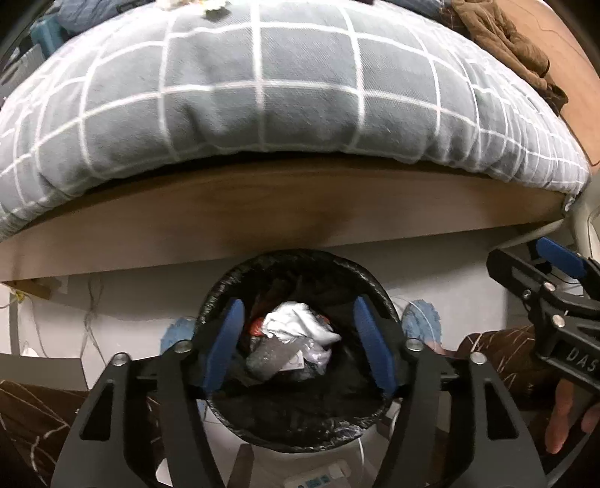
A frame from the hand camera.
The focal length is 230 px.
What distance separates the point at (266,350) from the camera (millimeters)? It's about 430 mm away.
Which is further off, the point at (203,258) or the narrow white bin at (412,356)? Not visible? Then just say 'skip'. skip
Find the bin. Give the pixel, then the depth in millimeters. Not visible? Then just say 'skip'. (296,345), 438 mm
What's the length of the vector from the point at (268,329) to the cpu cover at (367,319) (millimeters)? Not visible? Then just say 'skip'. skip
